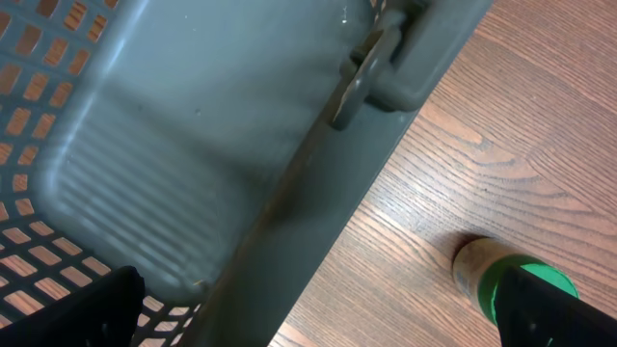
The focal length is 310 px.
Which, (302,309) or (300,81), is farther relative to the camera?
(302,309)

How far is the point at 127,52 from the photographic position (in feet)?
1.049

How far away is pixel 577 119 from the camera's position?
12.28 inches

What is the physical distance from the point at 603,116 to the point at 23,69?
53.8 cm

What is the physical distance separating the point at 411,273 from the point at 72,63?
0.397m

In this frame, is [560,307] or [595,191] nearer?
[560,307]

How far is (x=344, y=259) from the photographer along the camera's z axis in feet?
1.108

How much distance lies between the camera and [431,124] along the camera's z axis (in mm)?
324

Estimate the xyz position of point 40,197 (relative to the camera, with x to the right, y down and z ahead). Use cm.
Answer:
(-28.5, 2.4, 33.1)

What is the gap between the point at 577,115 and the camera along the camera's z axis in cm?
31.2

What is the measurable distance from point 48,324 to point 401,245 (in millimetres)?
312

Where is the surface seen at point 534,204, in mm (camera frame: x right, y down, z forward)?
(232, 31, 318)

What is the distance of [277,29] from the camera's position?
0.310 metres

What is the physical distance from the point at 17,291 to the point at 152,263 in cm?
10.8

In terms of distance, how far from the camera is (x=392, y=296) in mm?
335

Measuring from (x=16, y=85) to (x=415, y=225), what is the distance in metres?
0.389

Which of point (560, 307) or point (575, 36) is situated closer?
point (560, 307)

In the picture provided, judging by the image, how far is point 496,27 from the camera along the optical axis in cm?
31.6

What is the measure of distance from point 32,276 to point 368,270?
30.9 centimetres

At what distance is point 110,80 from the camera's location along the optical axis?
1.059 ft

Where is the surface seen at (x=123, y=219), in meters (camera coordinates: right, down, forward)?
(-0.198, 0.048, 0.334)
